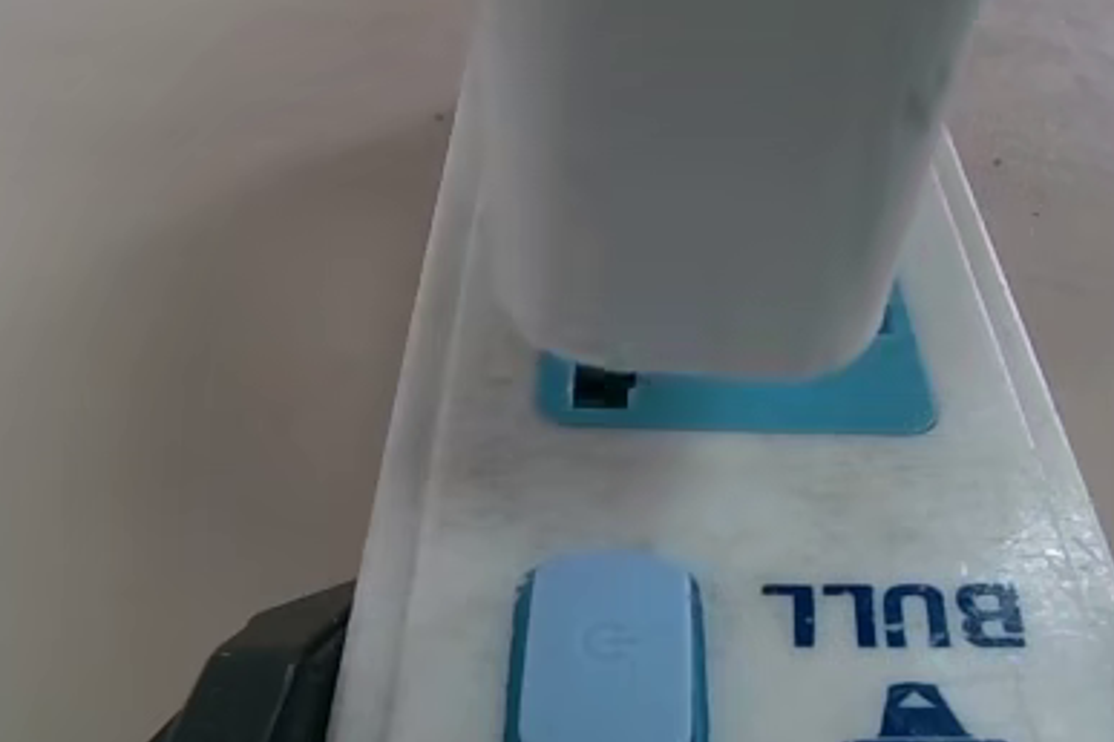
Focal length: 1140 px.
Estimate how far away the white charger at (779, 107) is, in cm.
6.3
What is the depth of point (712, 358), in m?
0.080
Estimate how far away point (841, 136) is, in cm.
6.2
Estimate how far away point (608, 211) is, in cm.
6.7
